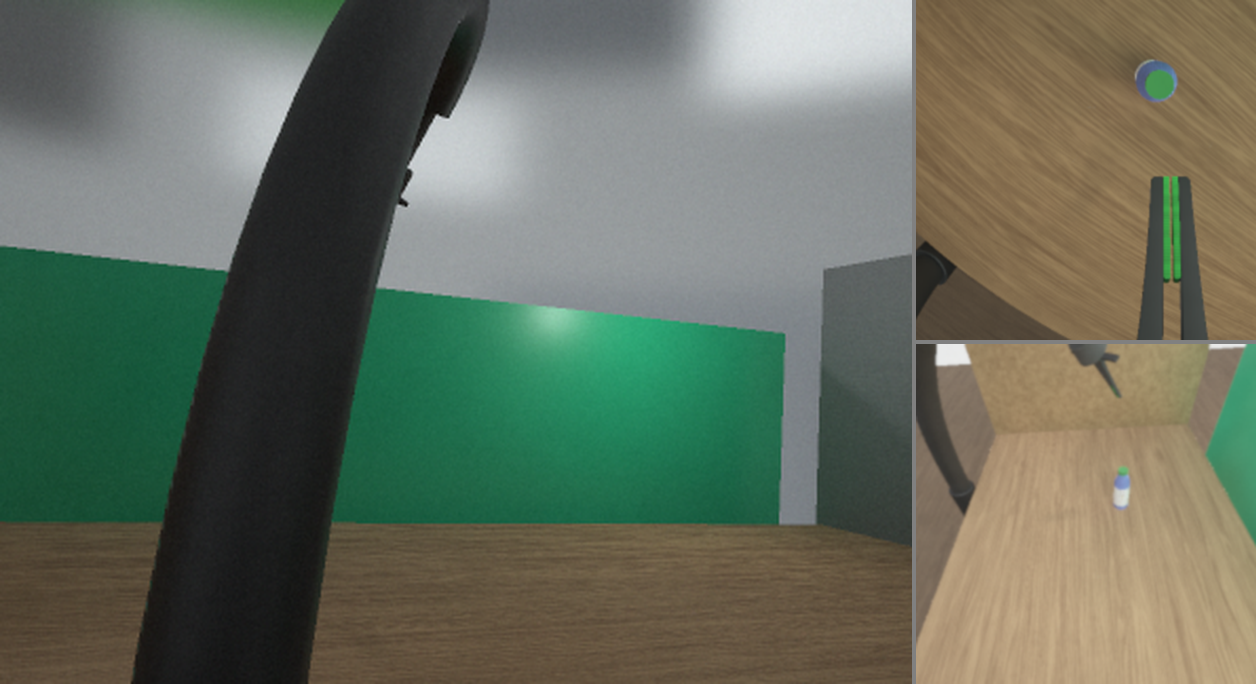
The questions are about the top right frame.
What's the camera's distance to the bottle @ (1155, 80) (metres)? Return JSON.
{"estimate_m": 0.315}
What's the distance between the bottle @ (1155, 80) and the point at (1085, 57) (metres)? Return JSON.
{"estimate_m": 0.178}
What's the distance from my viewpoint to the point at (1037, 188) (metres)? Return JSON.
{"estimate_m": 0.543}
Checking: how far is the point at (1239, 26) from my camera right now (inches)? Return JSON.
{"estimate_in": 16.1}
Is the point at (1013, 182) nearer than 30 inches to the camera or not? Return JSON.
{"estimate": true}
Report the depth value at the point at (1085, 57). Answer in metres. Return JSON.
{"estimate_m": 0.460}
